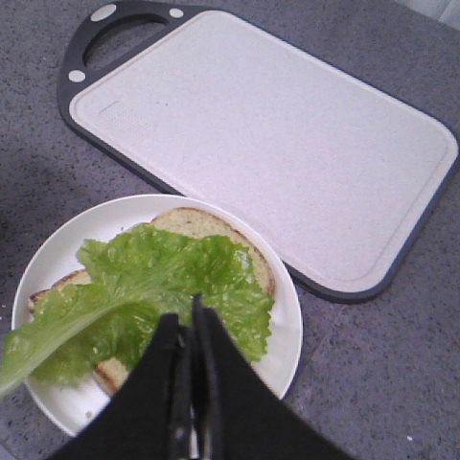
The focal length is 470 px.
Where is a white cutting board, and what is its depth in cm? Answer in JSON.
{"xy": [244, 124], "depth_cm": 42.9}
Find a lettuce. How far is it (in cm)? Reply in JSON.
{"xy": [149, 272], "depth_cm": 29.1}
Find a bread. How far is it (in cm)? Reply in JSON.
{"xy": [194, 222], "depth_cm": 33.8}
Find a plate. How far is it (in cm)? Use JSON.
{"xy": [70, 406], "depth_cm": 27.5}
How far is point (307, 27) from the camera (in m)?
0.543
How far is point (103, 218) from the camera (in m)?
0.347
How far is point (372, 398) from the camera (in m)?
0.302
